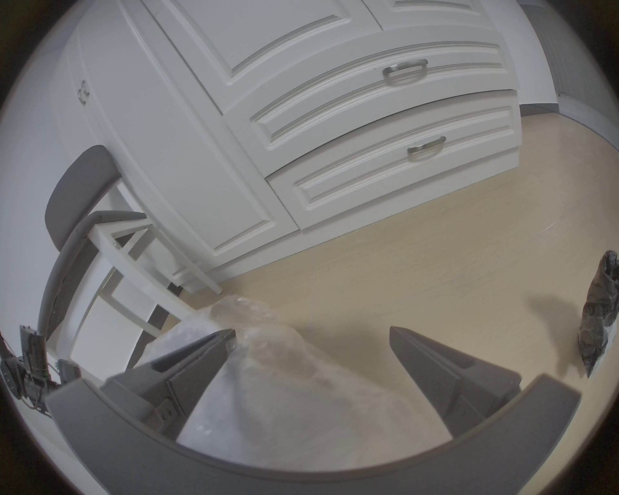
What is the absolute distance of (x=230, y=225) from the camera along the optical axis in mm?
500

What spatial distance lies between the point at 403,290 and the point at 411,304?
1.38 inches

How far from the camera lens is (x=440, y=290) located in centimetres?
25.5

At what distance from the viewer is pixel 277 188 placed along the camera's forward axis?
0.41 metres

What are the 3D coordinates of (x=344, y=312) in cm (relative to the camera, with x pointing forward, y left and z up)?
(33.1, -7.3, -13.4)

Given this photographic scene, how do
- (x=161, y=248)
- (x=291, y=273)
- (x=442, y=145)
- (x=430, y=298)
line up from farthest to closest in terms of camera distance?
(x=161, y=248) → (x=291, y=273) → (x=442, y=145) → (x=430, y=298)

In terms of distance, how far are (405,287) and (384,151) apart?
0.31 m

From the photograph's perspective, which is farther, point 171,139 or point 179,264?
point 179,264

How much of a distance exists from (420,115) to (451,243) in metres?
0.30

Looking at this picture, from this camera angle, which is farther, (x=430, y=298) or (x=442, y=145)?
(x=442, y=145)

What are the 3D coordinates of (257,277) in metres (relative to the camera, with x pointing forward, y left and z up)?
(0.593, 0.191, -0.107)

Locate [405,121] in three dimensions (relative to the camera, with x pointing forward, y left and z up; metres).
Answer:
(0.287, -0.214, 0.282)

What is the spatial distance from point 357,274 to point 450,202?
1.109 ft

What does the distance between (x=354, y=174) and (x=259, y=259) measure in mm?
431

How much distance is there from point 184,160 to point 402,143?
0.56m

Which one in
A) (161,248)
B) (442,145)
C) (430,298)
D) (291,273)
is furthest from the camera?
(161,248)

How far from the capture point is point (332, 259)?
46.3 centimetres

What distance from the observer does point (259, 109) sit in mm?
285

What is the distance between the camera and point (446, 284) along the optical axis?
9.97 inches

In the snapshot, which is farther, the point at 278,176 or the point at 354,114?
the point at 278,176

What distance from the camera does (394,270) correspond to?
340 millimetres

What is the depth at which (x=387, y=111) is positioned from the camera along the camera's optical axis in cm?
27.1

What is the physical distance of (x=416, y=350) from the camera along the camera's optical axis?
0.06 metres
